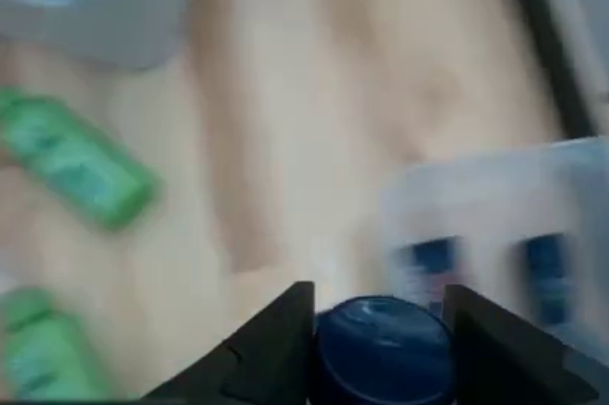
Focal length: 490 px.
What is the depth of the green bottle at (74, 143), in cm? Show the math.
Actual span ≈ 3.8 cm
Opposite edges: (44, 181), (91, 123)
Apparent span = √((91 − 44)² + (181 − 123)²) = 75 px
Depth = focal length × actual span / apparent span = 490 × 3.8 / 75 = 24.8 cm
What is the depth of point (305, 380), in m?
0.088
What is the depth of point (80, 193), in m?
0.252
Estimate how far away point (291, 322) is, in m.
0.083
